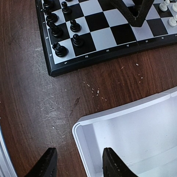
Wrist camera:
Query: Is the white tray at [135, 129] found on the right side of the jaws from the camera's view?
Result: Yes.
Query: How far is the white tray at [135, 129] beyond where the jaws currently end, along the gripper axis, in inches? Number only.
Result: 2.7
